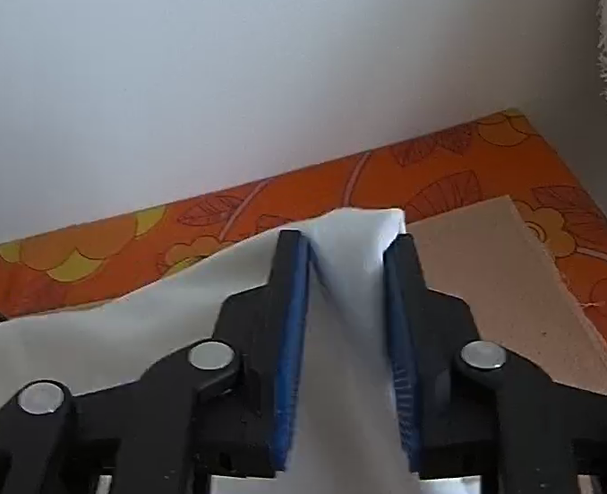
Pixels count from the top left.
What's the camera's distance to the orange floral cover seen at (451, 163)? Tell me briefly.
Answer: About 42.1 cm.
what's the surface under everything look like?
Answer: It's an orange surface with a floral and leaf pattern, set against a plain whitish background.
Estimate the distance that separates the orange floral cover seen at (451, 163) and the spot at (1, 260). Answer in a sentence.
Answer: It's about 38.8 cm.
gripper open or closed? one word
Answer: Open
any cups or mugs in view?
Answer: No, there are no cups or mugs in view.
